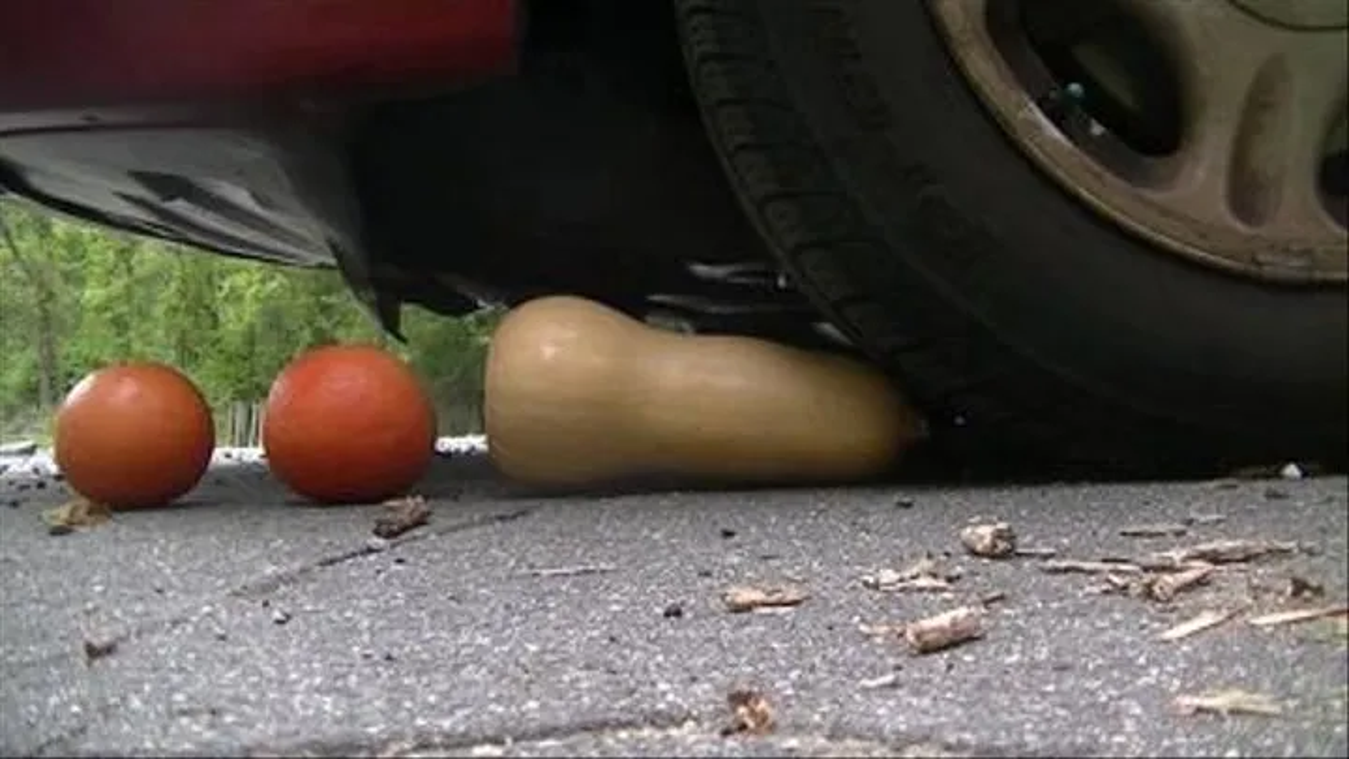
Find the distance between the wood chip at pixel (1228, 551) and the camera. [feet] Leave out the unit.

4.1

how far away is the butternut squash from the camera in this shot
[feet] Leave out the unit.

5.5

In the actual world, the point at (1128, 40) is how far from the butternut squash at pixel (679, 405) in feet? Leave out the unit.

1.0

